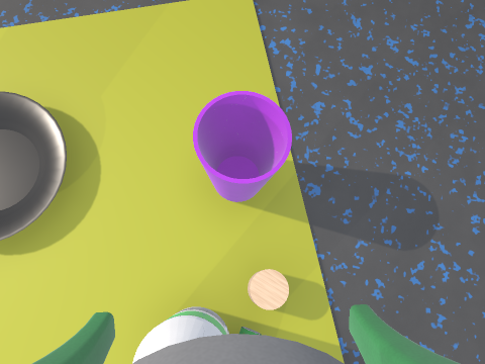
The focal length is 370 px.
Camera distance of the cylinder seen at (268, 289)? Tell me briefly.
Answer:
The cylinder seen at (268, 289) appears at a camera distance of 0.306 metres.
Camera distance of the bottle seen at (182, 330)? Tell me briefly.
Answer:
The bottle seen at (182, 330) appears at a camera distance of 0.218 metres.
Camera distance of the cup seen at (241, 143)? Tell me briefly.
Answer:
The cup seen at (241, 143) appears at a camera distance of 0.336 metres.
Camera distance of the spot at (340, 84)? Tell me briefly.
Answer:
The spot at (340, 84) appears at a camera distance of 0.395 metres.
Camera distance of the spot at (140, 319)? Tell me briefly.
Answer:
The spot at (140, 319) appears at a camera distance of 0.324 metres.
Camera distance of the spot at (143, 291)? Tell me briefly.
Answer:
The spot at (143, 291) appears at a camera distance of 0.329 metres.
